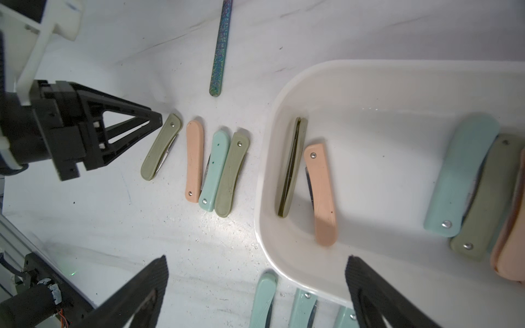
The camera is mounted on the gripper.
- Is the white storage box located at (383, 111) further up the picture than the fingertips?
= yes
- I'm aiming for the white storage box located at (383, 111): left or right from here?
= right
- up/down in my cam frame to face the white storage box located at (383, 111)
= up
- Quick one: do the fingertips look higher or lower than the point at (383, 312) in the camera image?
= higher
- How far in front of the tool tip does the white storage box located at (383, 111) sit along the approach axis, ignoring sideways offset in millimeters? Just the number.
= 117
